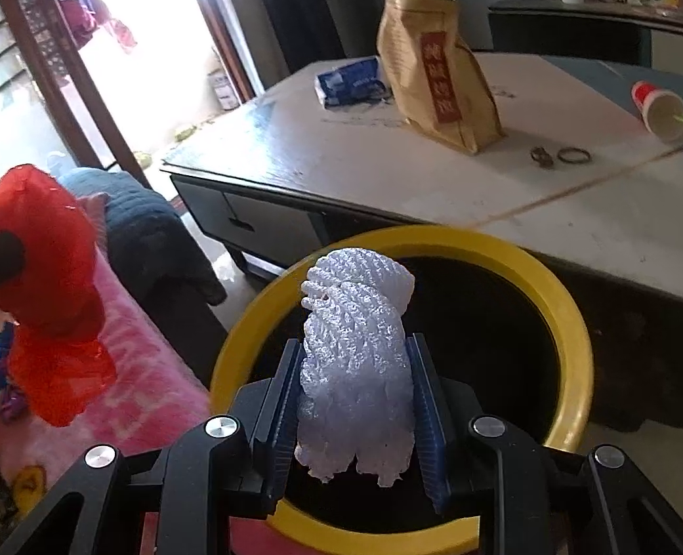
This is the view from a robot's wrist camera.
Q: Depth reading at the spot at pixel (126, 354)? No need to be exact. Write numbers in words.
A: Twenty-eight centimetres
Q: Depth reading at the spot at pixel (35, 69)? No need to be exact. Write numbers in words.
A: One hundred twelve centimetres
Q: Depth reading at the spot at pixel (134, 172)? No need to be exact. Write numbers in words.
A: One hundred sixty-six centimetres
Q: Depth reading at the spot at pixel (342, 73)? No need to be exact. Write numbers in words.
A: Eighty-nine centimetres
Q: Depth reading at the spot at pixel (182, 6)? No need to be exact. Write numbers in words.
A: Two hundred six centimetres
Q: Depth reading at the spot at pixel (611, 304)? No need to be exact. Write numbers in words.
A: Thirty-seven centimetres
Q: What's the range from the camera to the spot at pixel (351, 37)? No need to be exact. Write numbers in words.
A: One hundred eighty-eight centimetres
